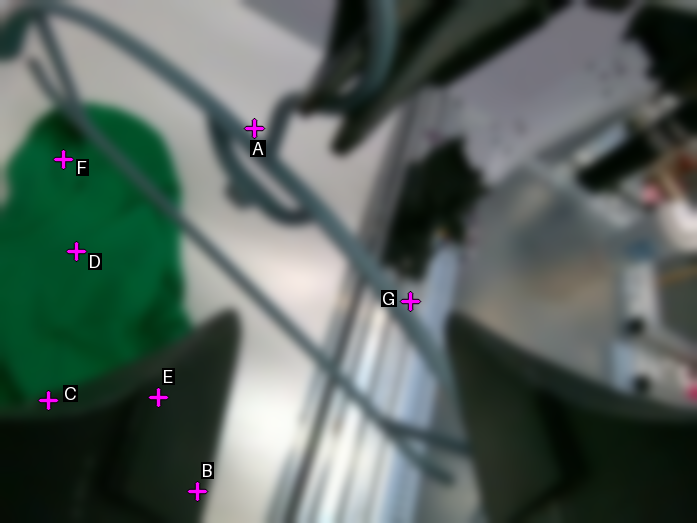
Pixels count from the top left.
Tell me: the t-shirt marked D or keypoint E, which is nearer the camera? Keypoint E.
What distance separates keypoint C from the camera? Around 71 mm.
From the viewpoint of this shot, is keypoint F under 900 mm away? Yes
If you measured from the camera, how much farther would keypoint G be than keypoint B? Around 476 mm deeper.
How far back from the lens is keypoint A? Approximately 592 mm.
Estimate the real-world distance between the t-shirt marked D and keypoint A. Roughly 292 mm in a straight line.
